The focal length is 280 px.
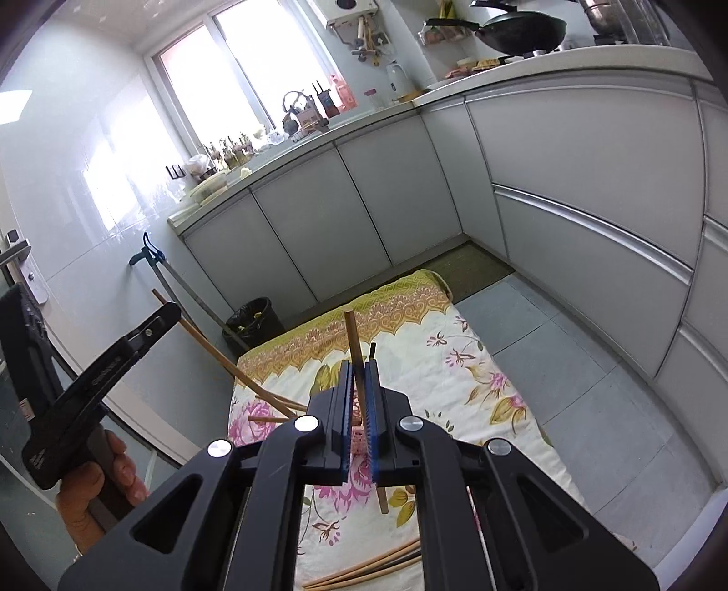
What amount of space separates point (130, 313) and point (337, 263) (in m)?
0.900

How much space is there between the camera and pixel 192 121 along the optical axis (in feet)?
4.382

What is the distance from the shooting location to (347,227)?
1205mm

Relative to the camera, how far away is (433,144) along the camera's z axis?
106.7 cm

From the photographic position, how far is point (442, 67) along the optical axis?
3.430 ft

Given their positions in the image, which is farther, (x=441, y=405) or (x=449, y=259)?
(x=449, y=259)

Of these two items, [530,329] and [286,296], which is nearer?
[530,329]

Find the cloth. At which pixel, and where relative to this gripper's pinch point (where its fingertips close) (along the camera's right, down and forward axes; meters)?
(455, 378), offset (0.167, 0.098, 0.326)

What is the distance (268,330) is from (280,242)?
39.0cm

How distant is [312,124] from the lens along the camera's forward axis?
1.308 m

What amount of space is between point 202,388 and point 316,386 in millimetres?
518

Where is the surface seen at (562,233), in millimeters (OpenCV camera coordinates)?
(545, -179, 591)

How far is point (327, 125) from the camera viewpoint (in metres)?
1.317

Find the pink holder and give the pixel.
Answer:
(358,432)

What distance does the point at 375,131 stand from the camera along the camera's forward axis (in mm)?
1016

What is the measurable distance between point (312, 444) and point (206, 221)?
1250 millimetres

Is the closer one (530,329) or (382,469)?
(382,469)

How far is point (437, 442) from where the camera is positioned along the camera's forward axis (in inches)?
2.80

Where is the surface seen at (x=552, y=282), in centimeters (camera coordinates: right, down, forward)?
(62.0, -5.7, 74.3)
